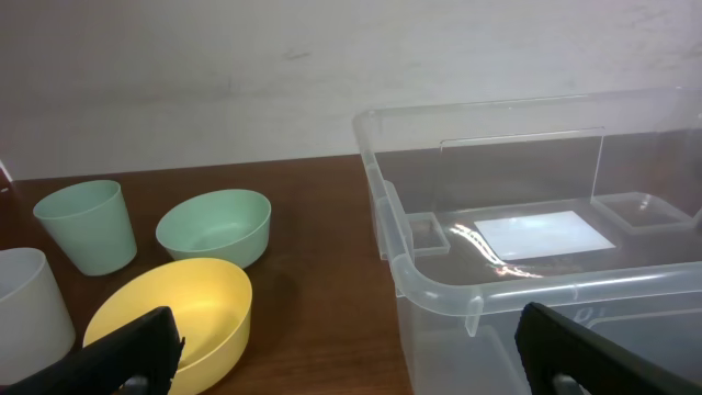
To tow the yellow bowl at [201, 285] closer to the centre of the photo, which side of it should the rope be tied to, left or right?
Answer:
right
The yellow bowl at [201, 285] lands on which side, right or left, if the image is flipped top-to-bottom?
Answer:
left
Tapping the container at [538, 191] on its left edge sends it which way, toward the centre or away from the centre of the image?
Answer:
away from the centre
